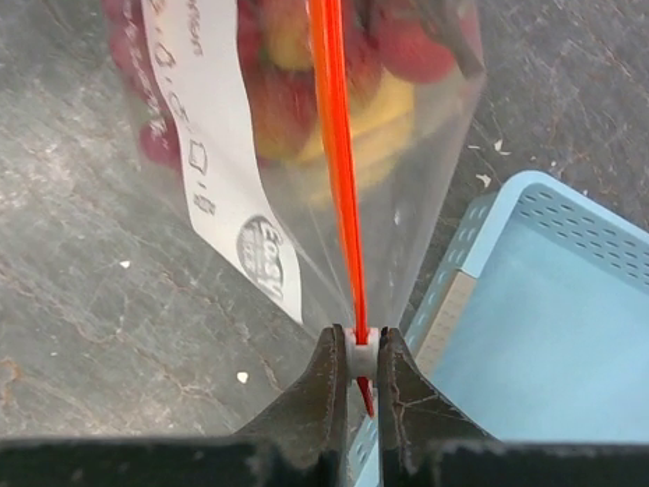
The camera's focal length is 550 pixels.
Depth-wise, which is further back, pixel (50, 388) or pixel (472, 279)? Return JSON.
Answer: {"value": "pixel (50, 388)"}
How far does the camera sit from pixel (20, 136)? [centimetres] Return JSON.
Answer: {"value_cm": 32.6}
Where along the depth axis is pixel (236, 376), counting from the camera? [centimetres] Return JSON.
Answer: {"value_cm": 34.0}
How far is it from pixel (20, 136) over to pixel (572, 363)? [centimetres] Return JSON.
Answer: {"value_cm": 37.7}
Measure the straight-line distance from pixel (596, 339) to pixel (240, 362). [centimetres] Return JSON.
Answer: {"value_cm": 24.6}
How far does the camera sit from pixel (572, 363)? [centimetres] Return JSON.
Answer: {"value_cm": 36.6}
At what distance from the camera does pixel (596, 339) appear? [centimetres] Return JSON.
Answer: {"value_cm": 36.7}
